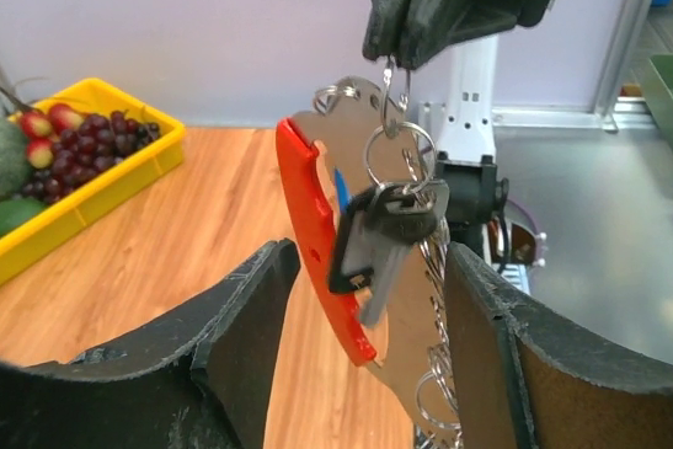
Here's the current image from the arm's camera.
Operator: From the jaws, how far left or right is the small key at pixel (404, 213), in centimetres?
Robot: right by 1.0
